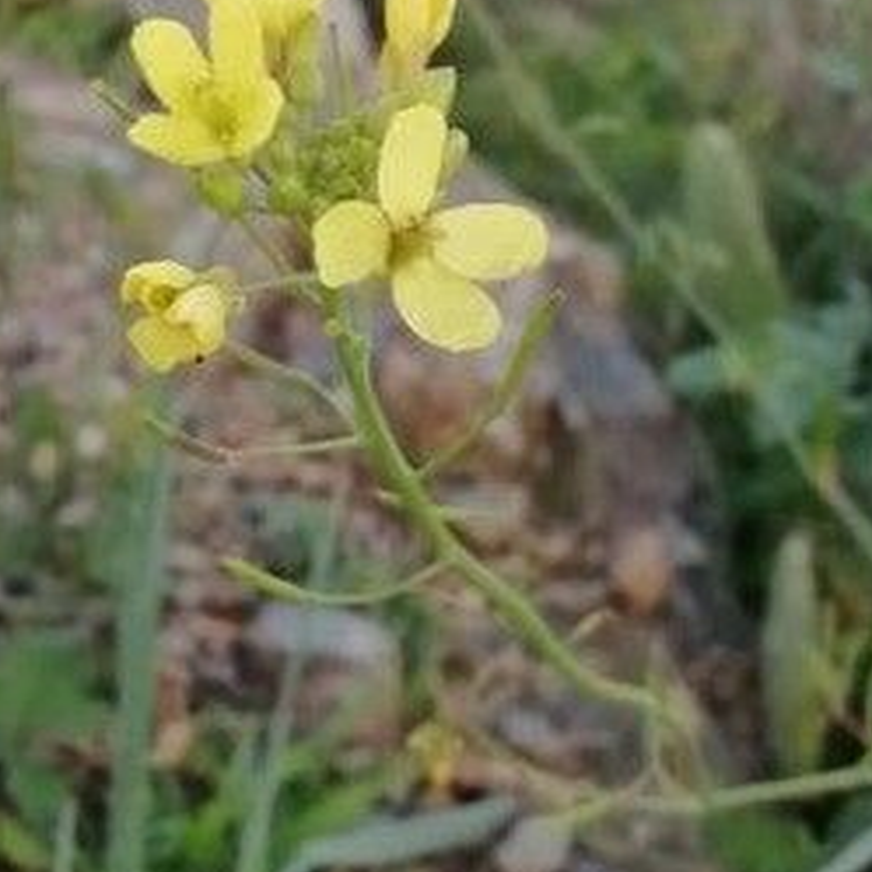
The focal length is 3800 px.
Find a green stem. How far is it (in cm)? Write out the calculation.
Pixel: (453, 544)
Opposite edges: (323, 295), (663, 730)
Size in pixels = sqrt((663 - 323)^2 + (730 - 295)^2) = 552 px
Actual size: about 5.9 cm
Distance = focal length * actual size / size in pixels = 3800 * 5.9 / 552 = 40.6 cm
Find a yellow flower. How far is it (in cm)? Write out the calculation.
Pixel: (428, 239)
Opposite edges: (376, 169), (499, 327)
Size in pixels = sqrt((499 - 376)^2 + (327 - 169)^2) = 200 px
Actual size: about 2.0 cm
Distance = focal length * actual size / size in pixels = 3800 * 2.0 / 200 = 38.0 cm
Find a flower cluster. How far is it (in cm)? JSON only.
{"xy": [316, 148], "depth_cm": 38.4}
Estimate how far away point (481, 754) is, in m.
0.584
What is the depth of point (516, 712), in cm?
60.1
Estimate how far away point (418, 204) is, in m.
0.373
